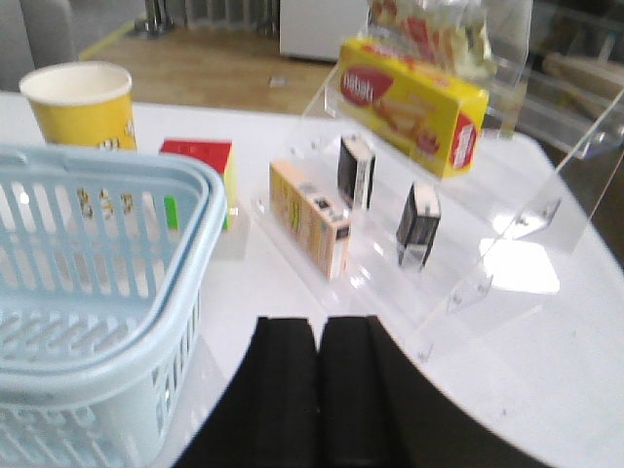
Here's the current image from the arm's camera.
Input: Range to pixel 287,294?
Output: 21.4 in.
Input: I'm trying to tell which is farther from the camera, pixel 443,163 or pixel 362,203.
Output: Pixel 362,203.
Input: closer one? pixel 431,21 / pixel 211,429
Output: Pixel 211,429.
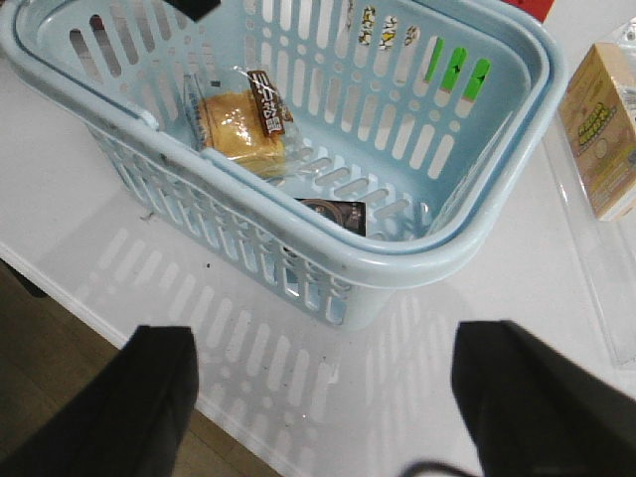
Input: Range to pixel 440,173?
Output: 17.1 in.
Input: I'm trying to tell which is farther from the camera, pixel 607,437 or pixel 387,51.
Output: Pixel 387,51.
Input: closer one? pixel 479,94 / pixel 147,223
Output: Pixel 479,94.
